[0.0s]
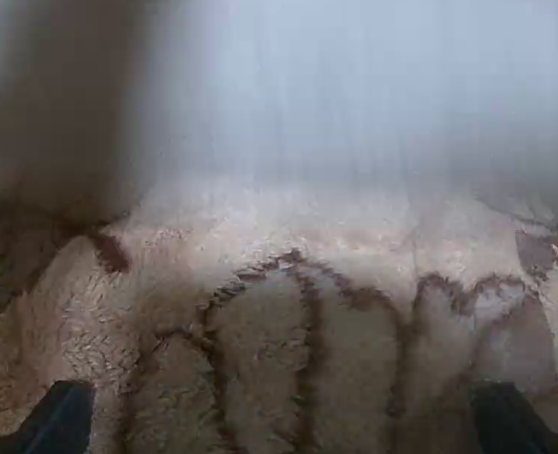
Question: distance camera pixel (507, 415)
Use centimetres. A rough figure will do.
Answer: 9 centimetres

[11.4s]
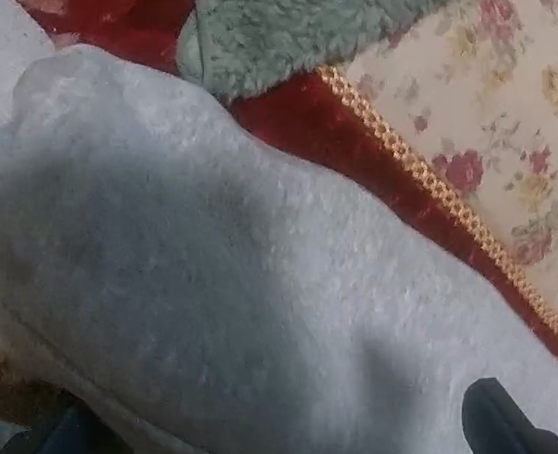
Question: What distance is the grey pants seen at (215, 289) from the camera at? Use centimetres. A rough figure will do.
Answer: 12 centimetres

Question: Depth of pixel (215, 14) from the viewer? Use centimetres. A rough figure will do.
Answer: 19 centimetres

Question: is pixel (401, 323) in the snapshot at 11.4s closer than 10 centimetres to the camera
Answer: no

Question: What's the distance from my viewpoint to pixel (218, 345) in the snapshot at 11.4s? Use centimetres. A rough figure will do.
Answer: 11 centimetres

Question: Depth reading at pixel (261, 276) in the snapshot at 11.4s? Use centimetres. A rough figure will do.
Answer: 14 centimetres

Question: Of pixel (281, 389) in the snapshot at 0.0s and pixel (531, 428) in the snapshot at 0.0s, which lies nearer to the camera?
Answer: pixel (531, 428) in the snapshot at 0.0s

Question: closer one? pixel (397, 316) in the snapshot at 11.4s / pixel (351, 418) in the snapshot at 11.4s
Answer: pixel (351, 418) in the snapshot at 11.4s

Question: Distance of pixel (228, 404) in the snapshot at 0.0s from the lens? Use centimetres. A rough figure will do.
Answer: 11 centimetres

